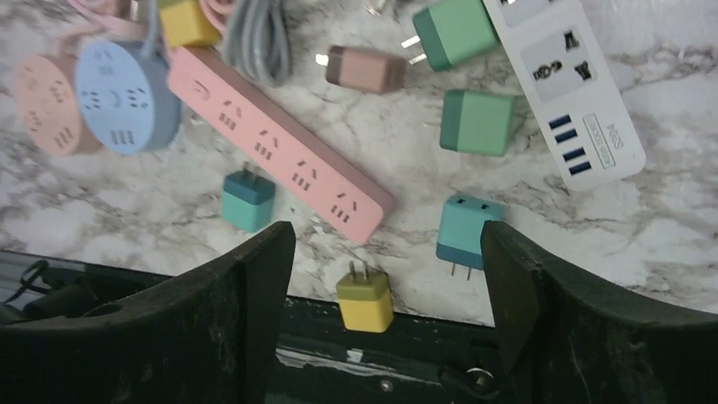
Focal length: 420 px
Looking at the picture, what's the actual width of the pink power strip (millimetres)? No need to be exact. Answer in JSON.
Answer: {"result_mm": 47}
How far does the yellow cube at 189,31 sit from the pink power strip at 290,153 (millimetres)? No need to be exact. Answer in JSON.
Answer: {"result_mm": 134}
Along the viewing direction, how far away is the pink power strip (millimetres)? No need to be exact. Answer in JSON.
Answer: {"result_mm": 333}
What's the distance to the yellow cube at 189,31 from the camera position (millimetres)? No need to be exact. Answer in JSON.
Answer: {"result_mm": 341}
